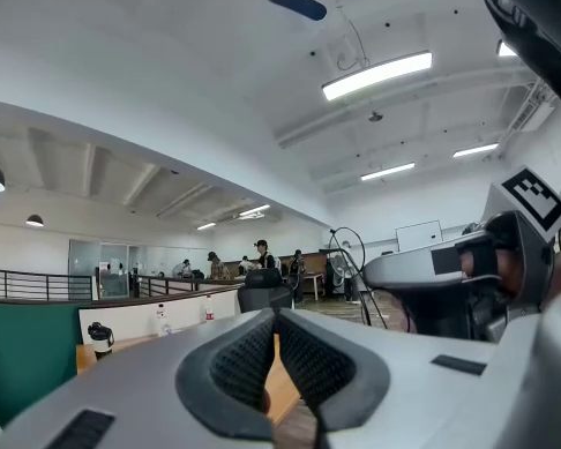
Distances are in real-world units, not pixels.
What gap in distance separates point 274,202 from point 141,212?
5049mm

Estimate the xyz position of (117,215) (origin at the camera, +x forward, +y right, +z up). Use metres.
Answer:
(4.167, -5.134, 0.294)

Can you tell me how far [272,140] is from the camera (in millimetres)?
3020

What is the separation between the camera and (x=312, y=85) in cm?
215.3

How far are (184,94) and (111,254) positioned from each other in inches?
213.89

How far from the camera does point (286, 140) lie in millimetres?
3119

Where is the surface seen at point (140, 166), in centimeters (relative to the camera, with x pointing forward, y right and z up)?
(325.5, -328.9, 137.5)

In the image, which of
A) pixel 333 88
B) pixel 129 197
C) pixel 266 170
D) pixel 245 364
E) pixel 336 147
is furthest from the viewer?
pixel 129 197

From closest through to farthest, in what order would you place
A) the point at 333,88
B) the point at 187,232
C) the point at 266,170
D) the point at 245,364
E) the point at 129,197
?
the point at 245,364 → the point at 333,88 → the point at 266,170 → the point at 129,197 → the point at 187,232

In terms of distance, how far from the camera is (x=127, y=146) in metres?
1.040

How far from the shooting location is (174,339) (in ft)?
0.206

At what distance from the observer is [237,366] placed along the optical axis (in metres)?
0.065

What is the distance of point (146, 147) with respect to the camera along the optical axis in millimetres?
1131

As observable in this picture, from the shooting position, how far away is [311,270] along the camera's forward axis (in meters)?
5.359

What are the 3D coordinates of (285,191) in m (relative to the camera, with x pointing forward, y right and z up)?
(3.059, 0.095, 0.601)

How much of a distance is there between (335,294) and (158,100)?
223.90 inches

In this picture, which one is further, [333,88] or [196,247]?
[196,247]

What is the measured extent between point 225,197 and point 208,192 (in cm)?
59.2

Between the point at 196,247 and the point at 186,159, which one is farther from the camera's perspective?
the point at 196,247

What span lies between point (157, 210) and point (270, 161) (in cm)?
485.9

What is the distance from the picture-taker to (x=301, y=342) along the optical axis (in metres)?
0.082

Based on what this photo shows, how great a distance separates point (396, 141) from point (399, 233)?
2.324 meters

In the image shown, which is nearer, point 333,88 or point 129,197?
point 333,88
